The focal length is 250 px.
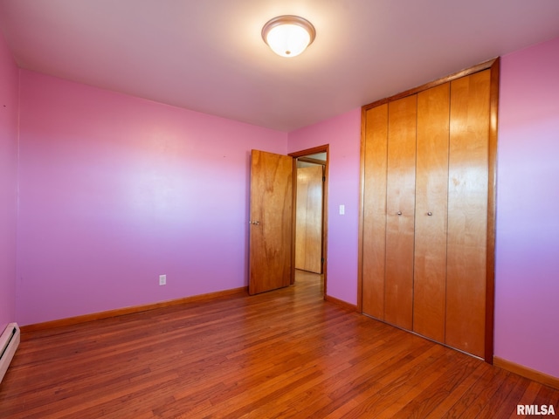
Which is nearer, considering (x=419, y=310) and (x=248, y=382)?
(x=248, y=382)

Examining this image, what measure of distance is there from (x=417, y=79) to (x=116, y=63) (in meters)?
2.69

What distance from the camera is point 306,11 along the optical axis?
1.56 metres

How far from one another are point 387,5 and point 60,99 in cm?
293

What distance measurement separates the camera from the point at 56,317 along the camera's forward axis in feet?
8.09

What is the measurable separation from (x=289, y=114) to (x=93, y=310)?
315 centimetres

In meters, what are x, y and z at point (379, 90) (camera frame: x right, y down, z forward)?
(1.02, -1.22, 2.60)

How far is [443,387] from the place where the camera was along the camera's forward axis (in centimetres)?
173

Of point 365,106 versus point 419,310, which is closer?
point 419,310

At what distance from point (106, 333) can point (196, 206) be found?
1.61 meters

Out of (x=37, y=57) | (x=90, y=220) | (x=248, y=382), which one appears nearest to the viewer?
(x=248, y=382)

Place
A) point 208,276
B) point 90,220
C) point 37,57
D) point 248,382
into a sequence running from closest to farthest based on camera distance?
point 248,382 < point 37,57 < point 90,220 < point 208,276

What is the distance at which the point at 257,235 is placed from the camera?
142 inches

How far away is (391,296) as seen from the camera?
2.67 metres

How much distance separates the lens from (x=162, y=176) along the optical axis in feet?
9.96

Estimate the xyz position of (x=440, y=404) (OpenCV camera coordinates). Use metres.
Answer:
(0.99, 1.20, 1.57)

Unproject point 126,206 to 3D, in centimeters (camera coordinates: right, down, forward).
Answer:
(-169, -3, 280)

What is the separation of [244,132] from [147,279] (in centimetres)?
233

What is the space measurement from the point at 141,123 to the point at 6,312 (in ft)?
6.85

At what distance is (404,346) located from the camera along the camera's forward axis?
2.24 metres

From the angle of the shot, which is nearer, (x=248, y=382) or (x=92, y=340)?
(x=248, y=382)

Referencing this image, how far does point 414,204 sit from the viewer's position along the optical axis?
2.51m

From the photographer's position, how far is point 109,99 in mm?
2701
